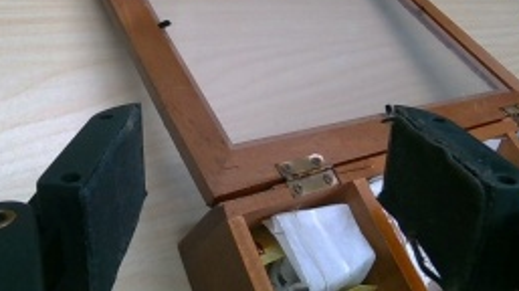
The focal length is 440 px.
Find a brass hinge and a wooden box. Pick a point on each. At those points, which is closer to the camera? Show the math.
Brass hinge: at (309, 174), depth: about 17.6 cm
Wooden box: at (255, 19), depth: about 29.7 cm
Comparison: 17.6 < 29.7
Answer: brass hinge
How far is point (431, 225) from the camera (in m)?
0.085
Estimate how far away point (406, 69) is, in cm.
33.7
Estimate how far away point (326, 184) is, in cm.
17.6
